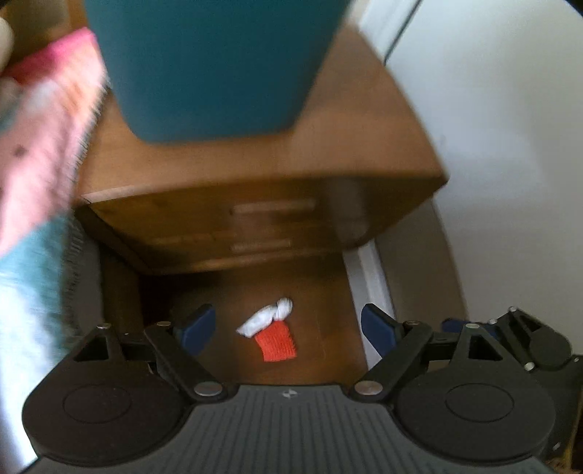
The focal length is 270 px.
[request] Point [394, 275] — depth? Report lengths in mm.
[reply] roughly 605 mm
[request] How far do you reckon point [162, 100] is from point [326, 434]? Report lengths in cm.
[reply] roughly 21.7 cm
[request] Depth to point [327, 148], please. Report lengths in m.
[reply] roughly 0.282 m
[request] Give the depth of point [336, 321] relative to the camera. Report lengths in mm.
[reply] roughly 701 mm
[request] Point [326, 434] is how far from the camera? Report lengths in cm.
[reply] roughly 4.6 cm
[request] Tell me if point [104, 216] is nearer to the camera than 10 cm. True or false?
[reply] false
